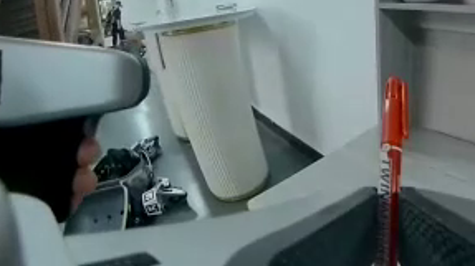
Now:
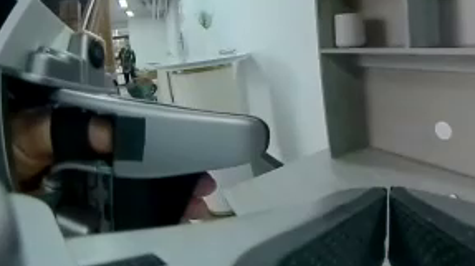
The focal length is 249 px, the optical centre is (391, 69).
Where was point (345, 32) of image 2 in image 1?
out of view
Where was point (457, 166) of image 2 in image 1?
out of view
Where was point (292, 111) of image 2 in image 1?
[311, 82]
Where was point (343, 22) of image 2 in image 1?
out of view
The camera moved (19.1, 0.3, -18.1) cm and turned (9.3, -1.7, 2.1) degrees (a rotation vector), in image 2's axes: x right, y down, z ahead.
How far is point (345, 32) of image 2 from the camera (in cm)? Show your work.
In image 1: out of view, so can't triangulate
Depth ≈ 66.2 cm
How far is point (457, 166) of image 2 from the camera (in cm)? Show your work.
In image 1: out of view, so can't triangulate
Depth ≈ 63.1 cm
